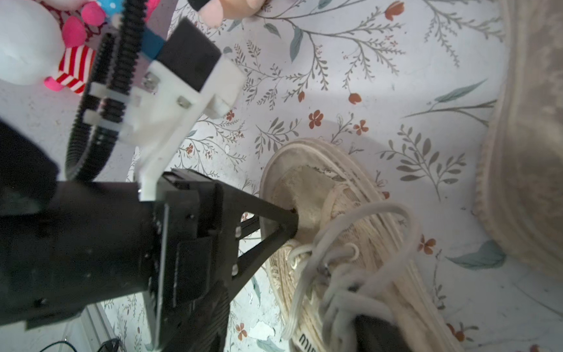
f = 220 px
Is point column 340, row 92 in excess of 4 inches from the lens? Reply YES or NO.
YES.
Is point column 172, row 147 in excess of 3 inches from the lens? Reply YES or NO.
YES.
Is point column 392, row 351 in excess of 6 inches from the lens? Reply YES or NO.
NO.
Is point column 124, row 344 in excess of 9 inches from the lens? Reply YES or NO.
YES.
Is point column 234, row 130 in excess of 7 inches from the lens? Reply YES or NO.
YES.
